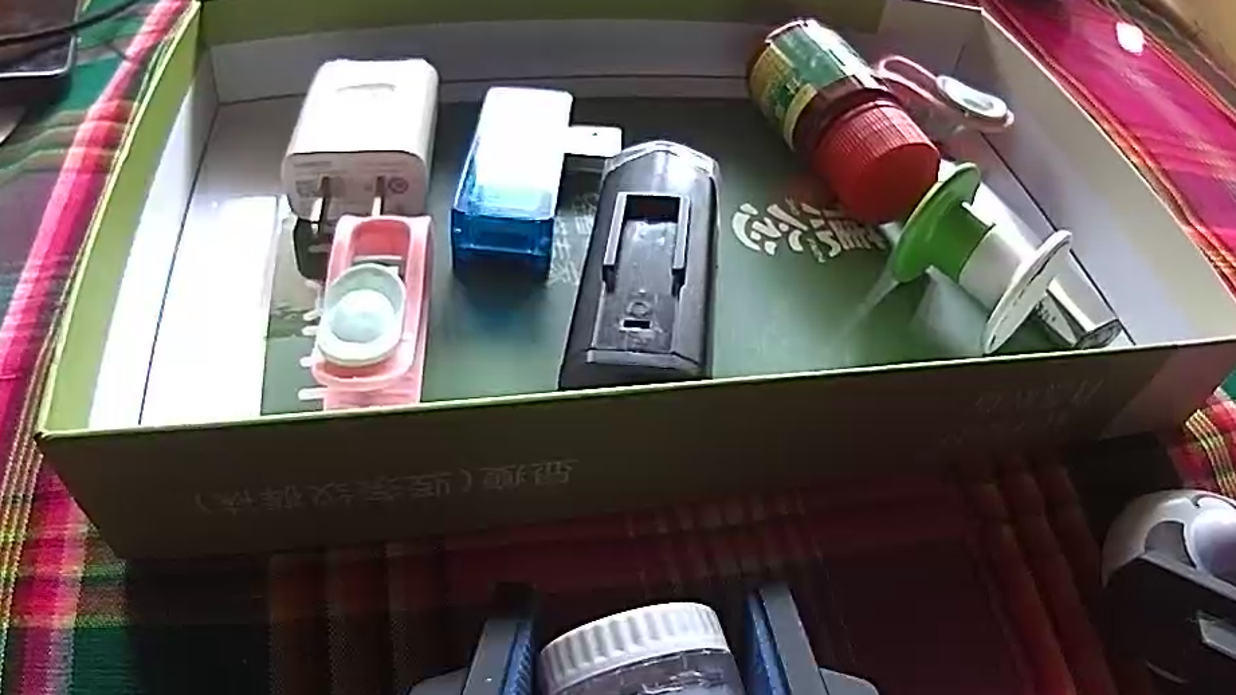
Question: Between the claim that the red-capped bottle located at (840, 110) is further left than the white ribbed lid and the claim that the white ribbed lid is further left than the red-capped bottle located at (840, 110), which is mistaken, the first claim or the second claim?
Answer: the first claim

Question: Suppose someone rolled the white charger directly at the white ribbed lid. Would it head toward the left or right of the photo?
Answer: right

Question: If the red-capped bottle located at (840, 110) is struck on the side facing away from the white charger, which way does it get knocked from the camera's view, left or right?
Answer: left

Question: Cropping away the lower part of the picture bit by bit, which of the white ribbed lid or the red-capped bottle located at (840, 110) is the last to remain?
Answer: the red-capped bottle

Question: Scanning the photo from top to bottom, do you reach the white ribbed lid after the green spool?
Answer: yes

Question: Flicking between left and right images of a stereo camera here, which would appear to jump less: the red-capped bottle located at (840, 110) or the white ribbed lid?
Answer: the red-capped bottle

